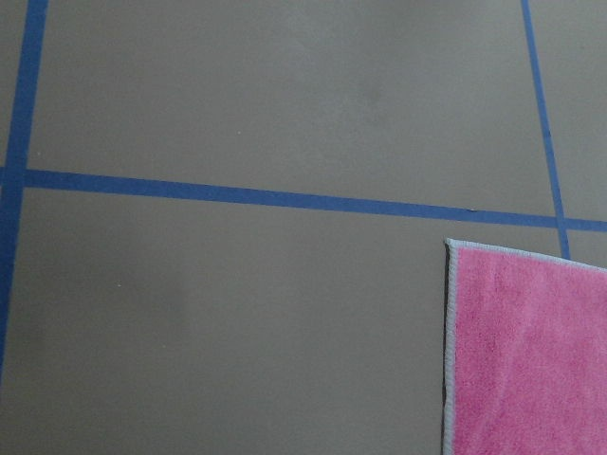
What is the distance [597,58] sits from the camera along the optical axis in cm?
44.7

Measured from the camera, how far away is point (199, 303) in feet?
0.834

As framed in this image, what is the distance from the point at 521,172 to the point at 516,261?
79 millimetres

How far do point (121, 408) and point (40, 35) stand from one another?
213mm

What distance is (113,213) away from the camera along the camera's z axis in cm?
24.7

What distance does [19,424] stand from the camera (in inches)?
8.35

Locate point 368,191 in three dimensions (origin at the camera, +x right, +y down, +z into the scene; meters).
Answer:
(0.046, -0.027, 0.312)

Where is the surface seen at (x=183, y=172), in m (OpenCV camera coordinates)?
(-0.072, -0.035, 0.266)

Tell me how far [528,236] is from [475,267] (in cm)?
6.8

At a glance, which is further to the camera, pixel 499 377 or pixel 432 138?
pixel 432 138

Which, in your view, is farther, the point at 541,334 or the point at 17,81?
the point at 541,334

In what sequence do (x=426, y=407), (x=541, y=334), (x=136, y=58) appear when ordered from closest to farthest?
(x=136, y=58) → (x=426, y=407) → (x=541, y=334)

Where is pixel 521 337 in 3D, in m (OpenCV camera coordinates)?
(0.165, 0.082, 0.332)

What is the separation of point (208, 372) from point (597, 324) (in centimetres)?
31.9

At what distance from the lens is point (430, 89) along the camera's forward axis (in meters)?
0.353

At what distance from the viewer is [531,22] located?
1.374ft

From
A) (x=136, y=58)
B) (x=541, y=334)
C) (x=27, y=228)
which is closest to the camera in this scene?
(x=27, y=228)

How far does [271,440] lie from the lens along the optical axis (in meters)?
0.255

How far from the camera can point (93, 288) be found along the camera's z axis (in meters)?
0.236

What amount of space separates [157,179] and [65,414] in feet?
0.436

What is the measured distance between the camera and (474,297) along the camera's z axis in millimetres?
325

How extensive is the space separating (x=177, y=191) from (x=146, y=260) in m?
0.045

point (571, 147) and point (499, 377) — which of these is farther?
point (571, 147)
